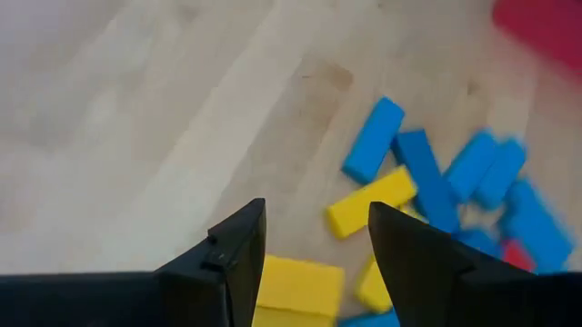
Query: From the tips of the fingers, how far forward along the approach axis is the yellow block at pixel x=296, y=286? Round it.
Result: 5 centimetres
